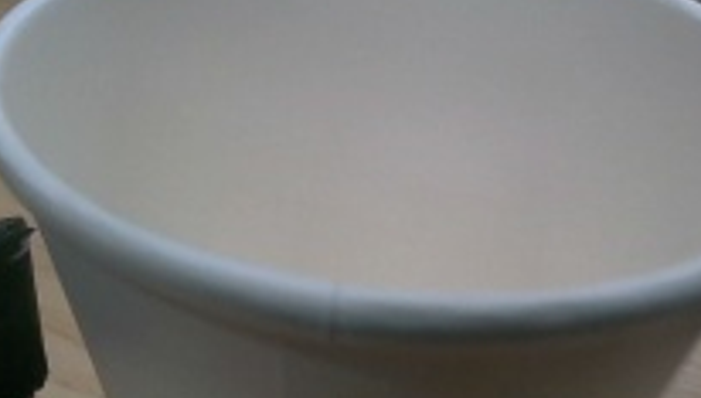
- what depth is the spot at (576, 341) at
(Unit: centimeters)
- About 5.3 cm.
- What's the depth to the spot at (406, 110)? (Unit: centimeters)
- About 12.9 cm.
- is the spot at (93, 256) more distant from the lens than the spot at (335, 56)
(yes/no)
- No.
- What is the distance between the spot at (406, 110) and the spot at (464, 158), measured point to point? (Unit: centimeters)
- About 1.3 cm.
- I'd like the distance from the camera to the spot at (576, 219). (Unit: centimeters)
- About 11.8 cm.
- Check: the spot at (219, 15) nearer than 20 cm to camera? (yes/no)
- Yes.
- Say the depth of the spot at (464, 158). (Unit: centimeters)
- About 13.0 cm.
